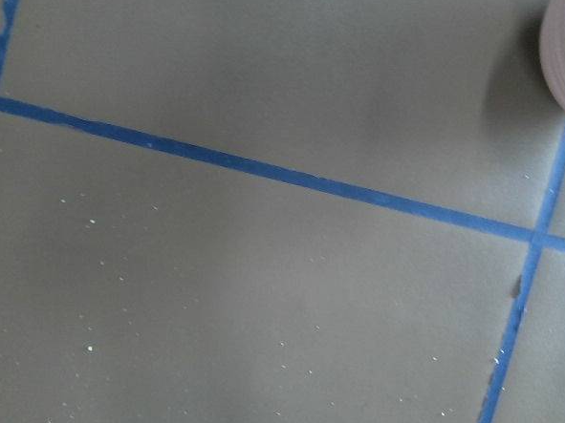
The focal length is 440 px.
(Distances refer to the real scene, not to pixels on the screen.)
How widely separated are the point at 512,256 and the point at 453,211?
0.182ft

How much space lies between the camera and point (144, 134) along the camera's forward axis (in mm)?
304

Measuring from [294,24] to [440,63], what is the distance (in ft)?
0.346

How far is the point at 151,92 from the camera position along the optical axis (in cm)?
30.3

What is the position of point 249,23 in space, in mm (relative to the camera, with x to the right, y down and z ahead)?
(-22, -129, 304)

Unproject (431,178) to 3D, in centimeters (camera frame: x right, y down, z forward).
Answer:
(10.6, -2.4, 31.7)

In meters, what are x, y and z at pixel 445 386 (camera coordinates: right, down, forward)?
(0.119, 0.129, 0.326)

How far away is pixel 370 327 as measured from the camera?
1.051ft

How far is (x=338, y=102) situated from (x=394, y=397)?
218 mm

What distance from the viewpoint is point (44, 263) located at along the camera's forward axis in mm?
304

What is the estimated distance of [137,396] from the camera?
0.313 metres

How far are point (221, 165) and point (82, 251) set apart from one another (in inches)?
4.47

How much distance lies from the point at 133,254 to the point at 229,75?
0.141m

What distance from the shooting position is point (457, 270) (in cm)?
32.2

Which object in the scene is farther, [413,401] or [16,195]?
[413,401]

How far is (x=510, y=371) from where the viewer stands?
1.076 ft

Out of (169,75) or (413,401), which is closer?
(169,75)

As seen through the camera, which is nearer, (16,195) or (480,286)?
(16,195)

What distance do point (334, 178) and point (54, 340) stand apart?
0.228 m

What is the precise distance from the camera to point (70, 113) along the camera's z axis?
0.300 meters

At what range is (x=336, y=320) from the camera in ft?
1.045
